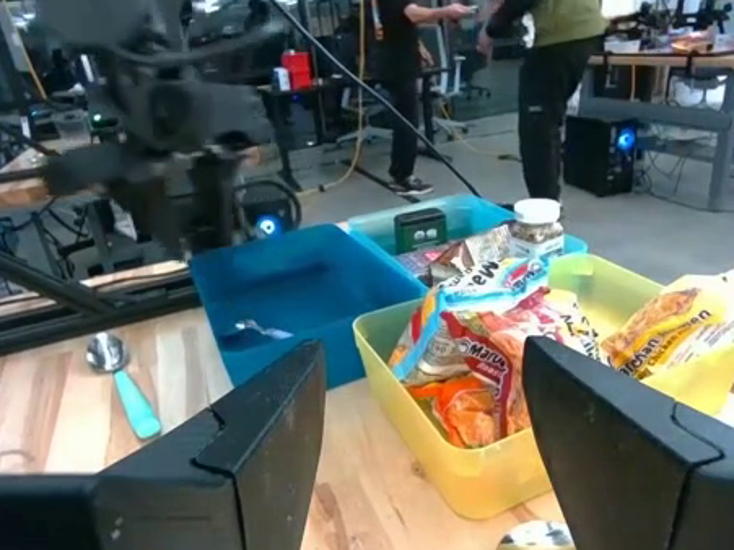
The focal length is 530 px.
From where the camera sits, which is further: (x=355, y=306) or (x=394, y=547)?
(x=355, y=306)

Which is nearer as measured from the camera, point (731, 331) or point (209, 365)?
point (731, 331)

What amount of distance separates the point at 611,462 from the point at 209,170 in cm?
39.6

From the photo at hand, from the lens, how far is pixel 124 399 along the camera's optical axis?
47.8 cm

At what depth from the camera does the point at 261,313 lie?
2.062 ft

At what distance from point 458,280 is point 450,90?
5.224 m

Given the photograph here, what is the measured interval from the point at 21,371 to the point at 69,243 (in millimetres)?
2671

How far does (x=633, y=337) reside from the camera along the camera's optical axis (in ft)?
1.208

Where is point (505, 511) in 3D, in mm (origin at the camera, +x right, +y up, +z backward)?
(89, -152, -336)

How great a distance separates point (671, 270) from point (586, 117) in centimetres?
139.7

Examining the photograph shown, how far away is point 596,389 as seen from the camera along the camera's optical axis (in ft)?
0.256

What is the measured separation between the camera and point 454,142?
5044mm

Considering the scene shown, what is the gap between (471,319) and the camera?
33.6cm

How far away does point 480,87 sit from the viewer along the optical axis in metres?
5.459

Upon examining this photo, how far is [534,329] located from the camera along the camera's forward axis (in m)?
0.330

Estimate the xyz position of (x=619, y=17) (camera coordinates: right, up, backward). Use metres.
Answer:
(1.656, 1.692, -3.400)

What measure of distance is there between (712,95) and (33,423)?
361.9 cm

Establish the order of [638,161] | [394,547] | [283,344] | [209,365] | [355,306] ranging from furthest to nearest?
1. [638,161]
2. [355,306]
3. [209,365]
4. [283,344]
5. [394,547]

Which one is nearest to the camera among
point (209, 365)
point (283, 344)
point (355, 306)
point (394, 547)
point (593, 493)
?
point (593, 493)

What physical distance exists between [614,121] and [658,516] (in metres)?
3.607

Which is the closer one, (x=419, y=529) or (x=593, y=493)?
(x=593, y=493)

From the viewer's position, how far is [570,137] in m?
3.483

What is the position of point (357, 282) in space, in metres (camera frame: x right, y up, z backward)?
(-0.011, -0.009, -0.637)
